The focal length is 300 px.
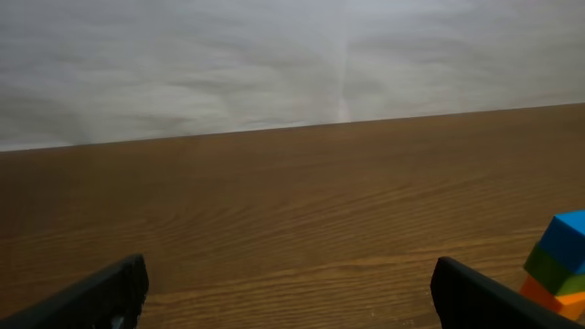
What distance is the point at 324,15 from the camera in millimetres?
556

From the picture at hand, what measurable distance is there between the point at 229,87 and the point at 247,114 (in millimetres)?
67

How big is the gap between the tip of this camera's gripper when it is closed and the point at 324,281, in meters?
0.224

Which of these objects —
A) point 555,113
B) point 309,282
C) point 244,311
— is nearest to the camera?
point 244,311

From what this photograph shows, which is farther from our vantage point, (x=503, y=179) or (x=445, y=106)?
(x=445, y=106)

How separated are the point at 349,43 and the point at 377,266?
0.446 metres

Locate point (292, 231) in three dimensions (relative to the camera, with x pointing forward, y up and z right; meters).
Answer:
(0.366, -0.082, 0.006)

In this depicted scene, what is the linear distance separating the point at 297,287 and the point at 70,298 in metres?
0.252

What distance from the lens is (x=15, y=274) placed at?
312mm

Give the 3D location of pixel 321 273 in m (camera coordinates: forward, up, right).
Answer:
(0.311, -0.114, 0.036)

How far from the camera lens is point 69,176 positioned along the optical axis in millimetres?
480

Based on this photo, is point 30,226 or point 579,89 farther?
point 579,89

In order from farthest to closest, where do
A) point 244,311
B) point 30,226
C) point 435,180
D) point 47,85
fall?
point 47,85 → point 435,180 → point 30,226 → point 244,311

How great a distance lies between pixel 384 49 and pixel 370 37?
42 millimetres

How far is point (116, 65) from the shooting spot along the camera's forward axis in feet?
1.747

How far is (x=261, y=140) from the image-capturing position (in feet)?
1.958

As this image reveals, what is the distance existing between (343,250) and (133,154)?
42.1 cm

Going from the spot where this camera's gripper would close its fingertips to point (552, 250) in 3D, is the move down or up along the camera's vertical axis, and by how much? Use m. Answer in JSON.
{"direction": "down", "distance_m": 0.026}

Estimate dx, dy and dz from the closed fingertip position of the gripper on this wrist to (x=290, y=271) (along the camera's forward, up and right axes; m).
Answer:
(0.217, -0.077, 0.003)

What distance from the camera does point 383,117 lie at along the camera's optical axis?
0.688m

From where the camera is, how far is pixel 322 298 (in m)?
0.284

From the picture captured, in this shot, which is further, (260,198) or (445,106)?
(445,106)

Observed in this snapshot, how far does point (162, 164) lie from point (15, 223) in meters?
0.207

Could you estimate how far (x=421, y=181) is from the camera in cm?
46.2

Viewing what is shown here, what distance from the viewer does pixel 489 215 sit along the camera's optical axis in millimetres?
390

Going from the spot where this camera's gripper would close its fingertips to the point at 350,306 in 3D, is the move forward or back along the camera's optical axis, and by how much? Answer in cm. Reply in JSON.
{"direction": "forward", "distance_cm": 18.1}

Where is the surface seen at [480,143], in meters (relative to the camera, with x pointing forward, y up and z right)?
(0.578, 0.042, 0.380)
